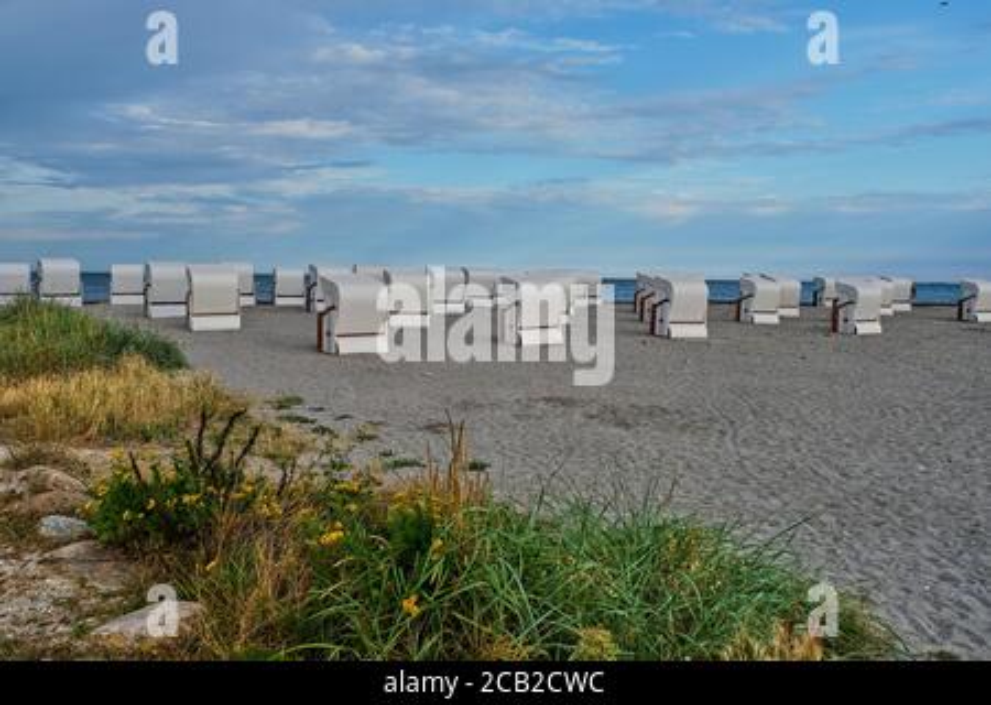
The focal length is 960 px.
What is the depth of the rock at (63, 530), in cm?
523.8
